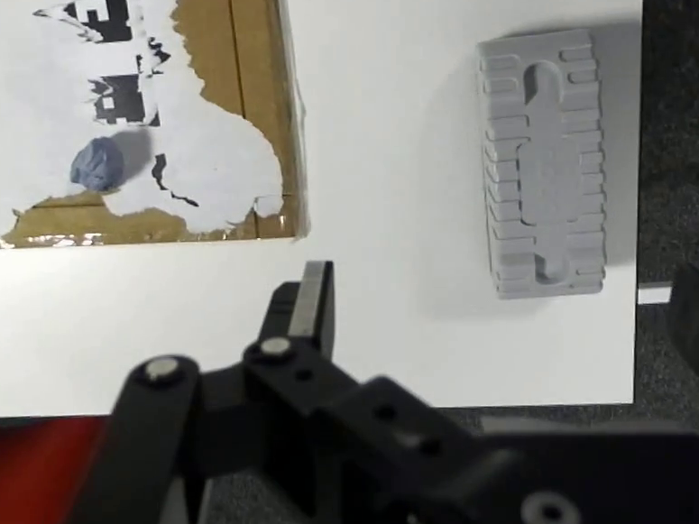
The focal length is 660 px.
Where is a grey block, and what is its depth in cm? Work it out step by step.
Position in the image: (549, 171)
Edges: (537, 32), (549, 296)
Apparent span = sqrt((549 - 537)^2 + (296 - 32)^2) = 264 px
Real span ≈ 13.4 cm
Distance = focal length * real span / apparent span = 660 * 13.4 / 264 = 33.5 cm
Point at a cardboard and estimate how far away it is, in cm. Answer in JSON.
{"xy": [245, 21], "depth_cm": 36.1}
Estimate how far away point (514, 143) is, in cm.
31.8
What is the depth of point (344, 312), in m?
0.41
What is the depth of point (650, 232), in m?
1.24
